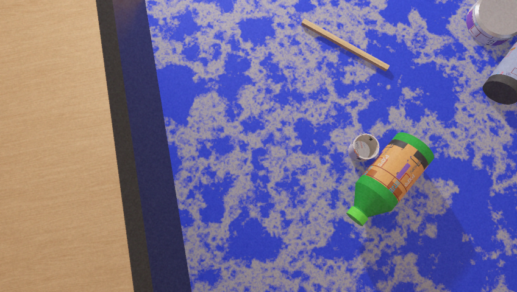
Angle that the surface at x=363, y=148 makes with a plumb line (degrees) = 90
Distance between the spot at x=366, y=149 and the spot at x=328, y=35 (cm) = 20.8
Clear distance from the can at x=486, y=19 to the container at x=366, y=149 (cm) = 26.9
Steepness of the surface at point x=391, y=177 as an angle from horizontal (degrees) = 5
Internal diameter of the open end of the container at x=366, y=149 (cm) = 3.6
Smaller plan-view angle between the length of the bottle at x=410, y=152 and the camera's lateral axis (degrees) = 48
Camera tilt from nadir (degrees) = 11
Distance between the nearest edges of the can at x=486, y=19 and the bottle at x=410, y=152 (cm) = 23.5
